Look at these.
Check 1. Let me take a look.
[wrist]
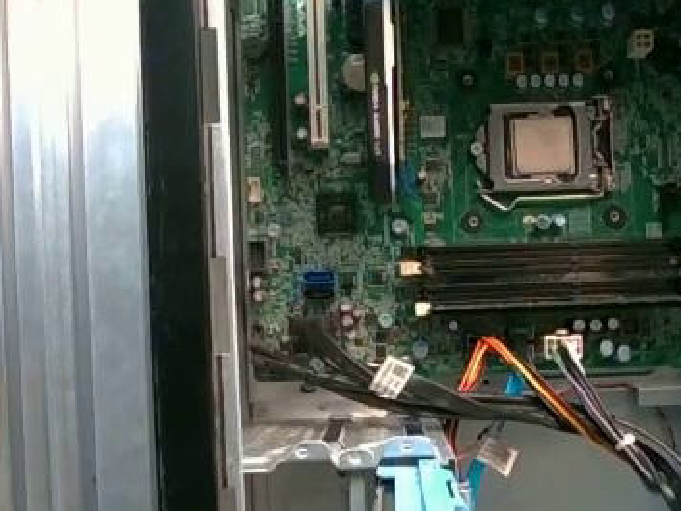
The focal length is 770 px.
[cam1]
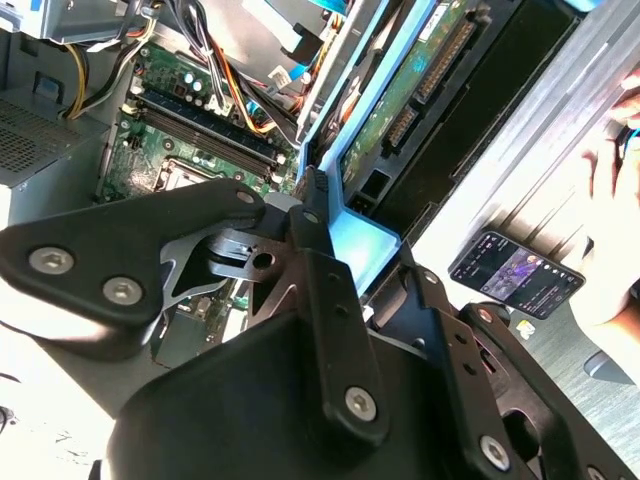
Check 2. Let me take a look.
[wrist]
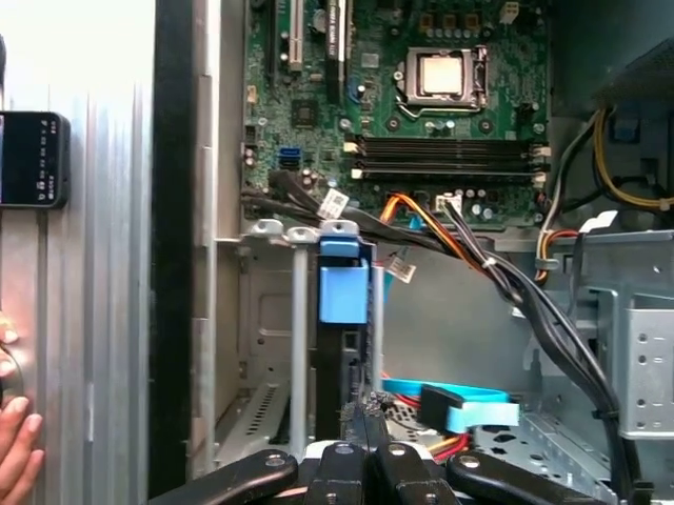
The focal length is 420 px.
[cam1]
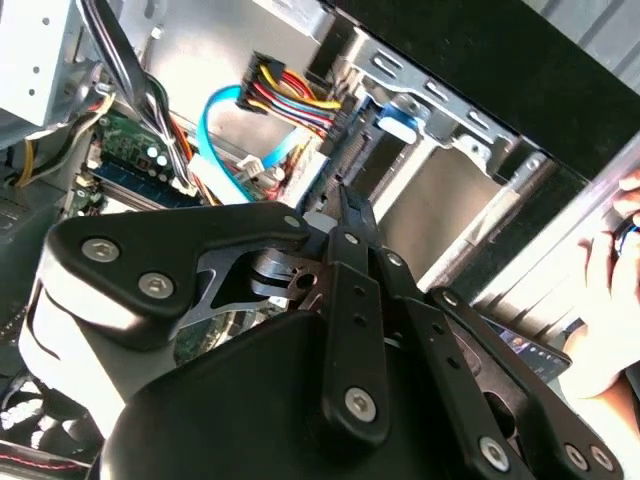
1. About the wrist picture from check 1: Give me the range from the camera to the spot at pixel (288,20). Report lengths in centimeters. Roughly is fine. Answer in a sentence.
The spot at pixel (288,20) sits about 41 centimeters away.
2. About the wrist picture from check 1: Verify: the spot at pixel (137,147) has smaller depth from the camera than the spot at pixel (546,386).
No
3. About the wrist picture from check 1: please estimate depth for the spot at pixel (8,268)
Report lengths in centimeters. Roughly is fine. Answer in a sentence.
That's 43 centimeters.
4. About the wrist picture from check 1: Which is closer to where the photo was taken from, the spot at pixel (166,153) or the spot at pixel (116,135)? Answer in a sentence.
The spot at pixel (166,153) is nearer the lens.
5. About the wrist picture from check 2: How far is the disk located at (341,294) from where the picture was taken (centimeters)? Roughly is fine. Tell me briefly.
Approximately 19 centimeters.
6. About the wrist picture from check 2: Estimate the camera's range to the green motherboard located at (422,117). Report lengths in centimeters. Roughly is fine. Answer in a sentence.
I'd say 33 centimeters.
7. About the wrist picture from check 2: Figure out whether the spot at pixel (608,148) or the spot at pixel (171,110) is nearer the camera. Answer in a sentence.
The nearer one is the spot at pixel (171,110).
